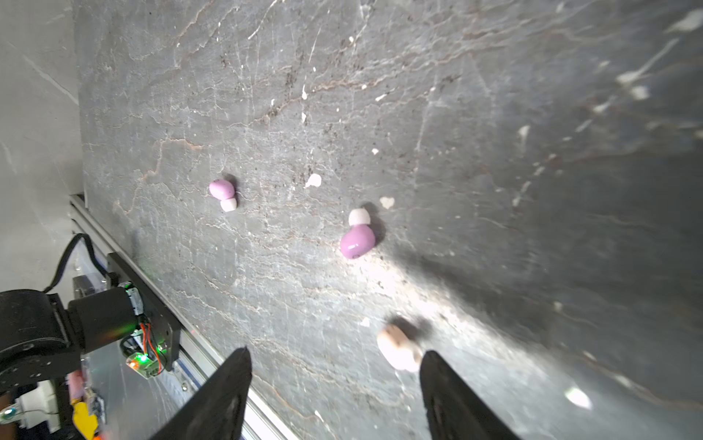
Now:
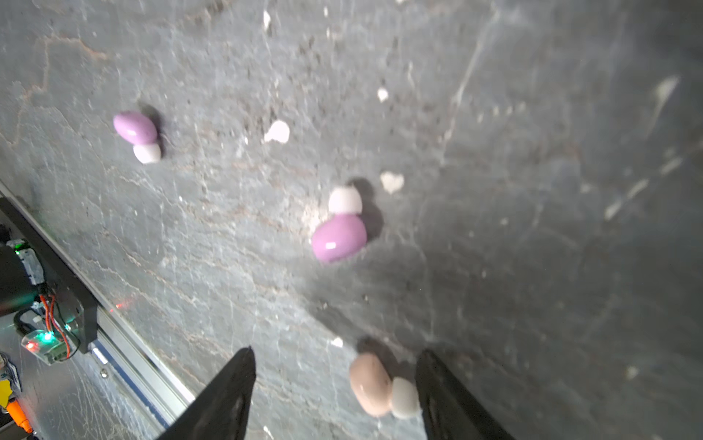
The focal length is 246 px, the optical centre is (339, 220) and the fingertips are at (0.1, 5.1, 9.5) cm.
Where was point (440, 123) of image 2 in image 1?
[410, 163]
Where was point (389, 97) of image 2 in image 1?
[379, 152]
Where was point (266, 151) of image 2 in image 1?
[307, 193]
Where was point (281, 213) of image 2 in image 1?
[319, 233]
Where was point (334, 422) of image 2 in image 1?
[369, 393]
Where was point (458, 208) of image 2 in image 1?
[429, 213]
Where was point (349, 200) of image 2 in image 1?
[361, 215]
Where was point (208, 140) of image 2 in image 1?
[269, 191]
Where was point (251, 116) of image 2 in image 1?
[296, 173]
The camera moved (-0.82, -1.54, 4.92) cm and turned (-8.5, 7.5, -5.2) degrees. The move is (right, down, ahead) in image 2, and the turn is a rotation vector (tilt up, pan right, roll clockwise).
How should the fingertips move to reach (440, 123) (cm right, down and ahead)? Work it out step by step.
Same point in image 1: (410, 163)
Lens distortion: small
Corrected for the turn = (410, 163) rotated by (8.5, -7.5, 5.2) degrees = (385, 131)
Shift in x = 385 - 440 = -55 px
Pixels from centre = 385 - 339 = 46 px
Depth = (focal length × move right - pixels from centre × move ahead) / shift = (246 × (-0.82) - 46 × 4.92) / (-55) = (-201.72 - 226.32) / (-55) = -428.04 / (-55) = 7.8 cm
Right of the camera ≈ 3.2 cm
Down from the camera ≈ -2.9 cm
Offset = (right, down, depth) - fingertips = (3.2, -2.9, 7.8) - (0.1, 5.1, 9.5) = (3.1, -8.0, -1.7) cm
Would the fingertips close on that exact spot? no
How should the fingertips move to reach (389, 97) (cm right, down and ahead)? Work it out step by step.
Same point in image 1: (379, 152)
Lens distortion: small
Corrected for the turn = (379, 152) rotated by (8.5, -7.5, 5.2) degrees = (356, 115)
Shift in x = 356 - 389 = -33 px
Pixels from centre = 356 - 339 = 17 px
Depth = (focal length × move right - pixels from centre × move ahead) / shift = (246 × (-0.82) - 17 × 4.92) / (-33) = (-201.72 - 83.64) / (-33) = -285.36 / (-33) = 8.6 cm
Right of the camera ≈ 1.8 cm
Down from the camera ≈ -4.1 cm
Offset = (right, down, depth) - fingertips = (1.8, -4.1, 8.6) - (0.1, 5.1, 9.5) = (1.7, -9.2, -0.9) cm
Would the fingertips close on that exact spot? no
